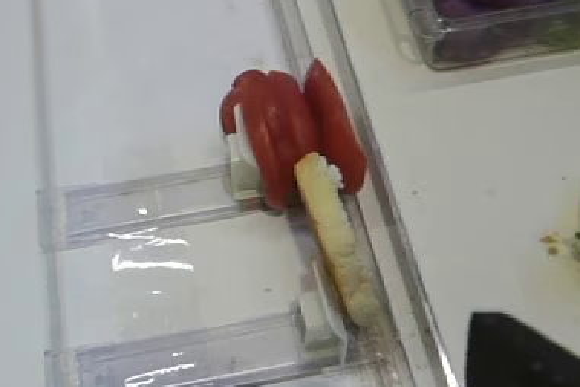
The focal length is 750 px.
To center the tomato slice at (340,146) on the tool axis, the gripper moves 3 inches right and 2 inches down.
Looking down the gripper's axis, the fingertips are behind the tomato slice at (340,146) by 11 inches.
